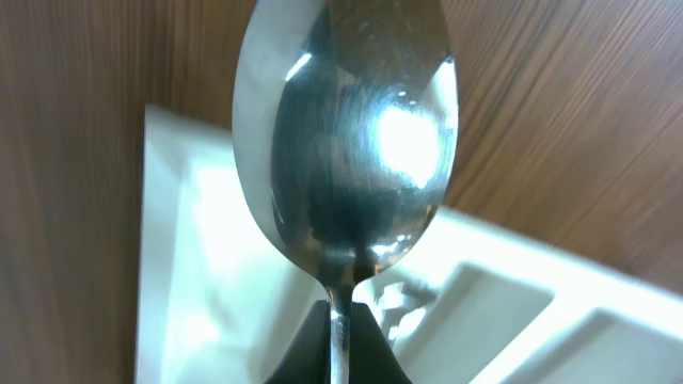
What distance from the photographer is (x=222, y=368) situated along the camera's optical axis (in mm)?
312

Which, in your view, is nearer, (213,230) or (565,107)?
(565,107)

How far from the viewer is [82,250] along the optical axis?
0.873 ft

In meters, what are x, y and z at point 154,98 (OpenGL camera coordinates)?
(-0.106, 0.053, -0.198)

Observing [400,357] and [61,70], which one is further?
[400,357]

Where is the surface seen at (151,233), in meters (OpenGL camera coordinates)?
(-0.100, -0.023, -0.183)

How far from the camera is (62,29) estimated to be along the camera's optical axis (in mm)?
183

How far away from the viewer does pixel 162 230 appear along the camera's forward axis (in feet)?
0.594

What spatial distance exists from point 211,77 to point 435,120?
6.03 inches

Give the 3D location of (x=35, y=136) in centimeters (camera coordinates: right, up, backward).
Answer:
(-19.3, 3.5, -21.8)

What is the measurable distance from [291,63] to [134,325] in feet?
1.089

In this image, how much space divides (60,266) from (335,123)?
315 mm

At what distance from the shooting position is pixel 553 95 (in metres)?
0.176

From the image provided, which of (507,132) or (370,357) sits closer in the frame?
(370,357)

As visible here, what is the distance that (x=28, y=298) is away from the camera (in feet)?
0.997

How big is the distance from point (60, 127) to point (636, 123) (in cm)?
33.0

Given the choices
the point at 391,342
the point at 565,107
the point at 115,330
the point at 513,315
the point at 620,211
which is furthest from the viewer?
the point at 115,330

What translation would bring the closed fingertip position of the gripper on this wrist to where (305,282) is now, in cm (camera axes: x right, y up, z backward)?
(-2.4, -3.2, -15.9)

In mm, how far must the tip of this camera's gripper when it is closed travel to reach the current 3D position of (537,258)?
123

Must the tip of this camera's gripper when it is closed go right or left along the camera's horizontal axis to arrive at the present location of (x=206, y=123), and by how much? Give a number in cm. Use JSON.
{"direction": "left", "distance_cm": 7.7}

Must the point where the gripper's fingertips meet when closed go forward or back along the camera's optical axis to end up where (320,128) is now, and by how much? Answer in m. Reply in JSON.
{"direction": "back", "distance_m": 0.023}

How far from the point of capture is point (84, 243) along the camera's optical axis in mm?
263

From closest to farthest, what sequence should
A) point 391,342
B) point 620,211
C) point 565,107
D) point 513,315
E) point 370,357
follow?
point 370,357 → point 565,107 → point 620,211 → point 513,315 → point 391,342

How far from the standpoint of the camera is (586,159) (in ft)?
0.626

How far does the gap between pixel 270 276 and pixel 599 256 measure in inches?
8.78

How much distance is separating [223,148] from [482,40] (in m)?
0.133

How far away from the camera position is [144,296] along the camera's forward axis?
8.30 inches
